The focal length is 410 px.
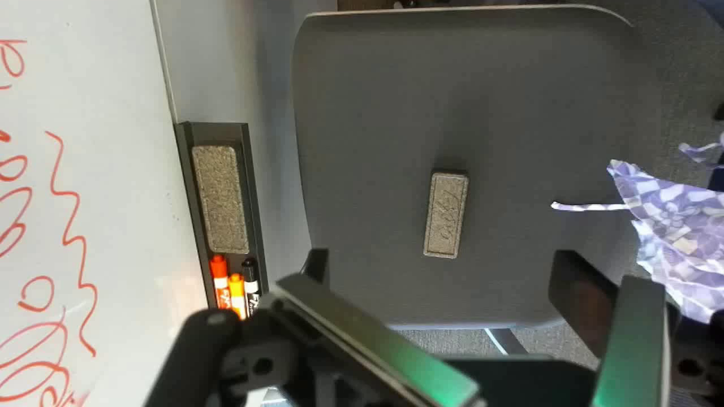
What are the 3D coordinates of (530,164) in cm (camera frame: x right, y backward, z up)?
(22.4, -56.0, 5.6)

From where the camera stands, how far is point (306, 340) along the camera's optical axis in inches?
3.86

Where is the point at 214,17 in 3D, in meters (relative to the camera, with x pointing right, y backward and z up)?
(-0.187, -0.517, 0.235)

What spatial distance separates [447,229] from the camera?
0.596m

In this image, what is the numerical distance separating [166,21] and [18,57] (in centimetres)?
18.2

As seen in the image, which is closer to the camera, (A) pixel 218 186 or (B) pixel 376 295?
(A) pixel 218 186

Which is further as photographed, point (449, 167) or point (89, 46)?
point (449, 167)

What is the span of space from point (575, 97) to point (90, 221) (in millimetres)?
542

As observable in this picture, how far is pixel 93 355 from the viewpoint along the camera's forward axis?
1.097 feet

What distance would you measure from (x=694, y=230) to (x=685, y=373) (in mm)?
284

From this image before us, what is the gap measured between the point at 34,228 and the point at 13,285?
1.54 inches

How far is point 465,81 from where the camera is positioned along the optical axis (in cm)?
53.7

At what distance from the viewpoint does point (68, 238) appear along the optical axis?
313 mm

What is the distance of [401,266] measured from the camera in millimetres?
644

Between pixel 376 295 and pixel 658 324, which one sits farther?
pixel 376 295

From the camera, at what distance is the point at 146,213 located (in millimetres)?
398

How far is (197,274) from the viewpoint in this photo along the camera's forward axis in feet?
1.581

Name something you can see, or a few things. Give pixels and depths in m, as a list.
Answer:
- tray block (220, 199): 0.467 m
- loose block (445, 216): 0.591 m
- ledge tray (218, 131): 0.459 m
- dark chair seat (367, 113): 0.575 m
